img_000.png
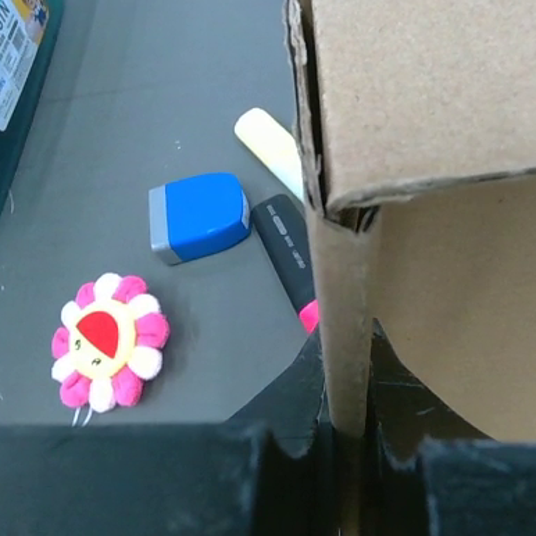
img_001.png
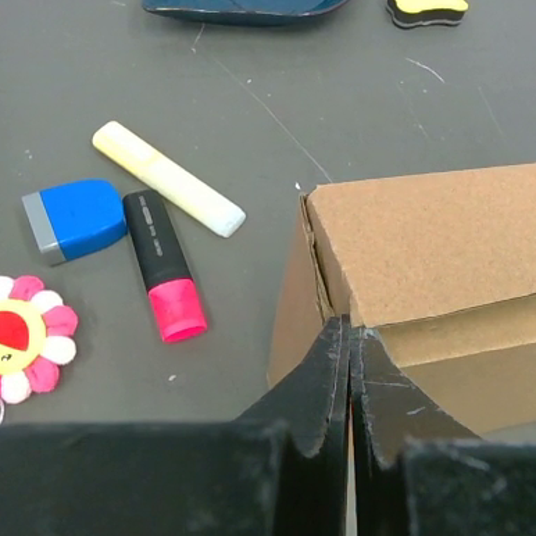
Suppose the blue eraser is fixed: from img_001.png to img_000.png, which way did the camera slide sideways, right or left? left
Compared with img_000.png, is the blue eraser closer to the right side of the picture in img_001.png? no
